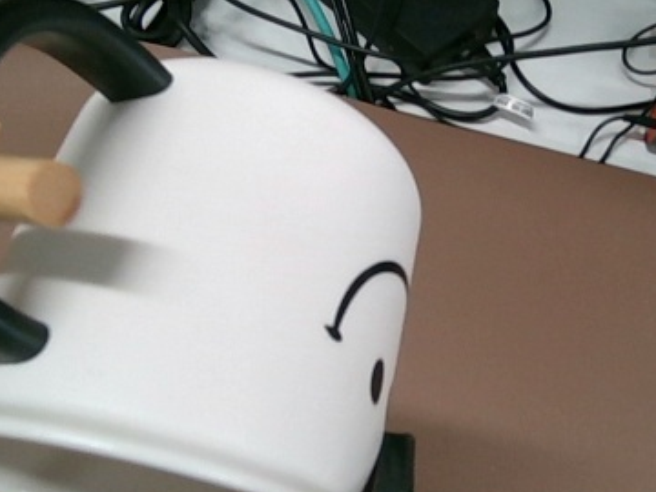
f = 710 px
- How far is the cup at (210, 301) from where the picture was taken (cm)? Just the number.
= 12.3
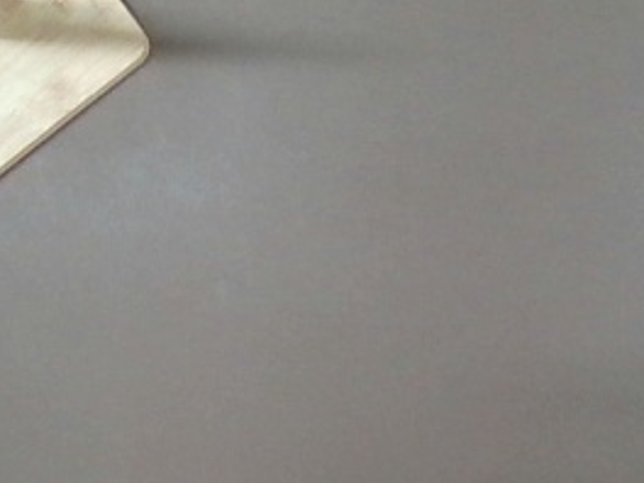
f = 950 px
- How far is the spot at pixel (350, 198) from where the picture was taken (cm)? Just the number.
= 61.7
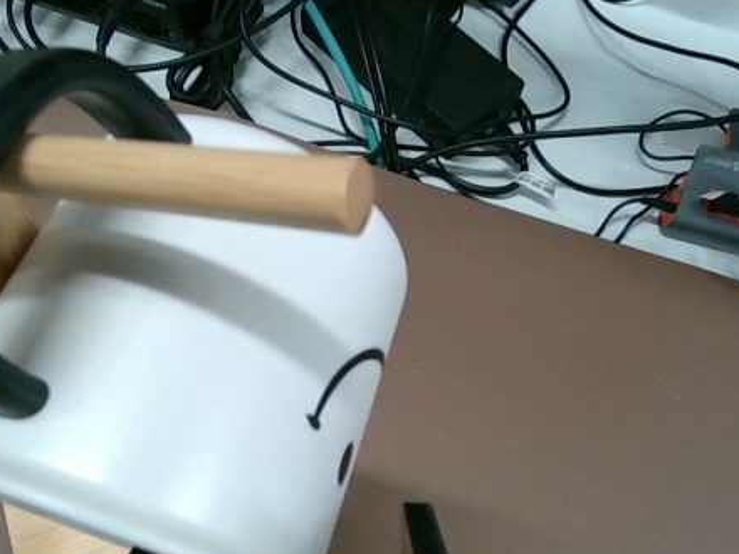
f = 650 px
- How far is the spot at pixel (437, 41) from where the picture was taken (cm)? Just the number.
= 53.4
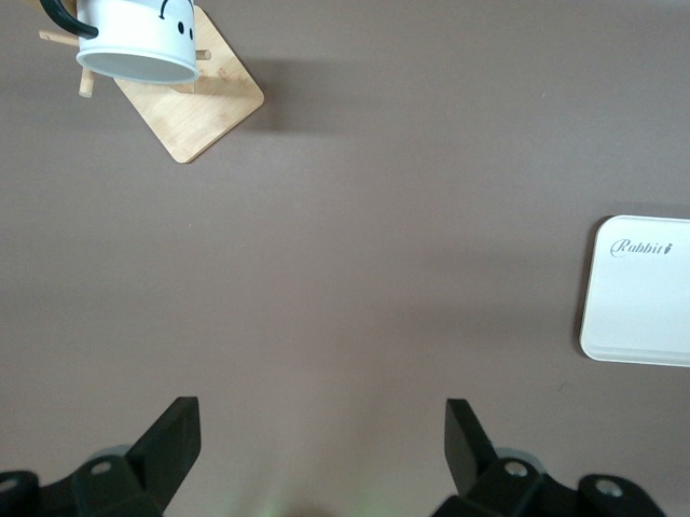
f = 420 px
- How far is the cup at (138, 37) from where the picture was taken (cm)? Just the number.
= 32.1
